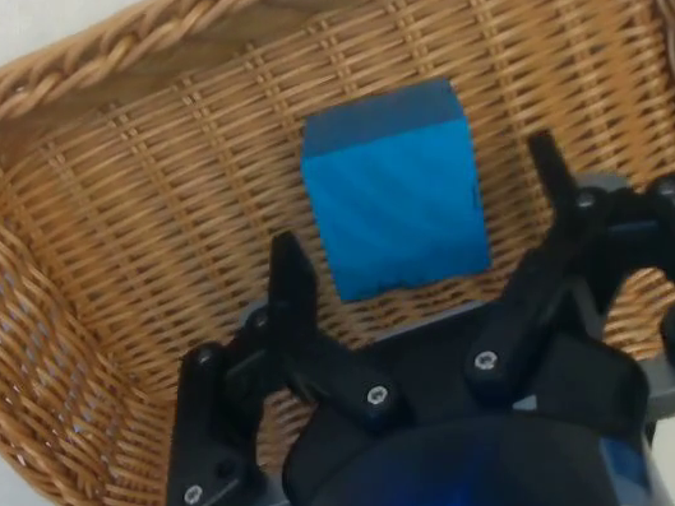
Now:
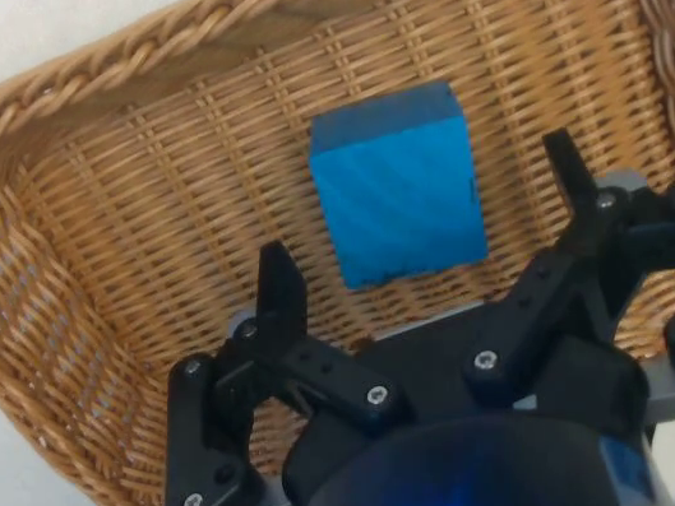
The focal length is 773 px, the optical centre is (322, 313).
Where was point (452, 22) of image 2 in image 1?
[454, 15]
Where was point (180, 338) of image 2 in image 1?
[167, 348]
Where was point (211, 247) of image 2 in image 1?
[199, 254]
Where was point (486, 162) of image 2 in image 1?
[490, 164]
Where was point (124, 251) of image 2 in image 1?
[107, 257]
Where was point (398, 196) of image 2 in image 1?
[397, 202]
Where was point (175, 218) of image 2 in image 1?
[161, 222]
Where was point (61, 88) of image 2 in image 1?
[35, 86]
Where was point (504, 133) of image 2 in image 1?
[509, 133]
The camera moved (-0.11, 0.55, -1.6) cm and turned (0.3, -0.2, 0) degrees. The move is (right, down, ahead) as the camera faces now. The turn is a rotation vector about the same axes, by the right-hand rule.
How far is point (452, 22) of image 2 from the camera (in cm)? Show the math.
Match in image 1: (454, 15)
Lens distortion: small
Without the rotation = (454, 15) rotated by (-0.3, 0.2, 0) degrees = (457, 19)
Parallax in x = 457 − 452 = 5 px, too small to triangulate
Depth by eye ≈ 27.4 cm
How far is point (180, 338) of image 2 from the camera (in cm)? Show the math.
Match in image 1: (167, 348)
Lens distortion: small
Without the rotation = (167, 348) rotated by (-0.3, 0.2, 0) degrees = (170, 352)
Parallax in y = 352 − 338 = 14 px
Pixels from centre = 352 − 313 = 39 px
Depth = (focal length × move down − pixels from centre × move ahead) ÷ parallax = (773 × 0.55 − 39 × (-1.6)) ÷ 14 = (425.15 − (-62.4)) ÷ 14 = 487.55 ÷ 14 = 34.8 cm
